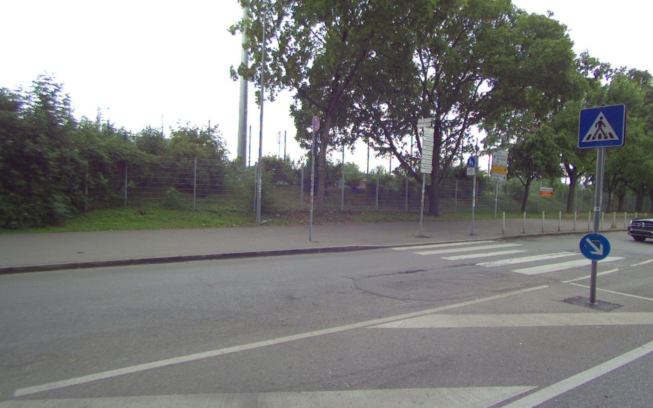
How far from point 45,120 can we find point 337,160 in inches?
624

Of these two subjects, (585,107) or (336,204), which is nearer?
(585,107)

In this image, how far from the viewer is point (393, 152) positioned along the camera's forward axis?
2354 centimetres

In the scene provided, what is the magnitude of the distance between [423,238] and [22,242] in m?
11.3

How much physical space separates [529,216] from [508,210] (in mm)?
3584

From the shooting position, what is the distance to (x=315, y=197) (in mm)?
18431

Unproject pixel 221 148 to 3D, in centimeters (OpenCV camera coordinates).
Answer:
(-513, -260, 1922)

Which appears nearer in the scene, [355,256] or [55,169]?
[355,256]

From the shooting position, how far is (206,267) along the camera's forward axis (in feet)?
26.0

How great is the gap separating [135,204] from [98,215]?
176 cm

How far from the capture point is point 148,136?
16.4 m

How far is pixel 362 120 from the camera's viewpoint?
22.3 metres

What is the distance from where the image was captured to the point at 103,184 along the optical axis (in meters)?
14.5

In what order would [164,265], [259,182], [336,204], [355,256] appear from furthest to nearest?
[336,204] → [259,182] → [355,256] → [164,265]

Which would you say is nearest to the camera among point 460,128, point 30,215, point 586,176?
point 30,215

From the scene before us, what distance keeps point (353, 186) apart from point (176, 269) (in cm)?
1764

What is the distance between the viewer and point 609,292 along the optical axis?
21.3 ft

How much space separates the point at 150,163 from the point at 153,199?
167 centimetres

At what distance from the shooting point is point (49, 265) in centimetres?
778

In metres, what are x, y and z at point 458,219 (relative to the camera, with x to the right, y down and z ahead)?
(7.00, 0.81, 20.56)

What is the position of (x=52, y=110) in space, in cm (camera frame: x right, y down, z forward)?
(-902, -297, 1311)

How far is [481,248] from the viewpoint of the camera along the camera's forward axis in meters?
11.8

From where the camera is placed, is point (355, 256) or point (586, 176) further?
point (586, 176)
